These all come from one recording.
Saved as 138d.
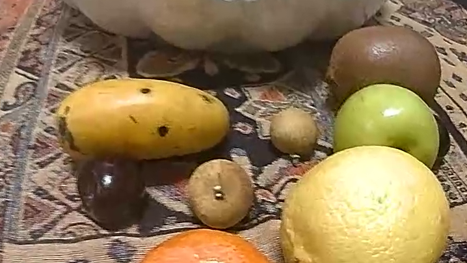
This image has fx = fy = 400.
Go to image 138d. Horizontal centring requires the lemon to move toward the left.
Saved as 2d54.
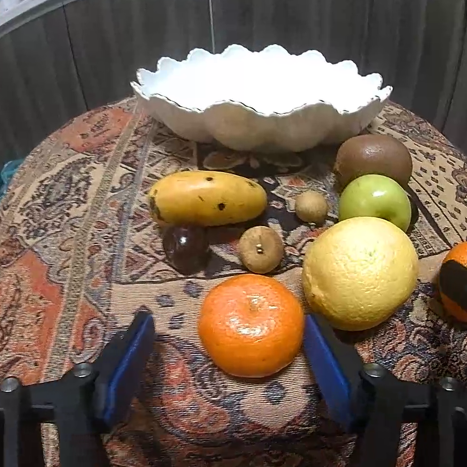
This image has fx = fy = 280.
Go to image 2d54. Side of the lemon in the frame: right.
